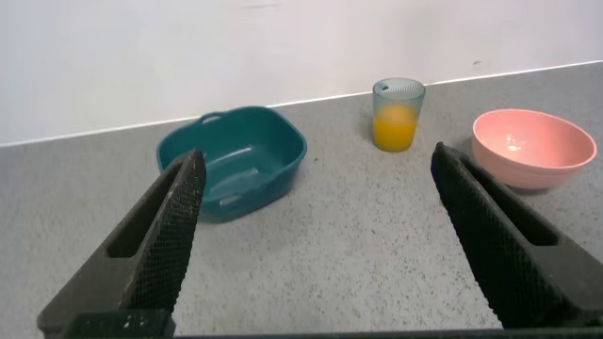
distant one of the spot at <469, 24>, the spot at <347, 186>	The spot at <469, 24>.
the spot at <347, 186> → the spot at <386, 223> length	0.092 meters.
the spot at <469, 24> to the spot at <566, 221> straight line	0.457 meters.
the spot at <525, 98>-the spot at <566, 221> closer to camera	The spot at <566, 221>.
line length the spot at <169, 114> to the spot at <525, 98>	0.786 meters.
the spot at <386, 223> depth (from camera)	0.426 meters.
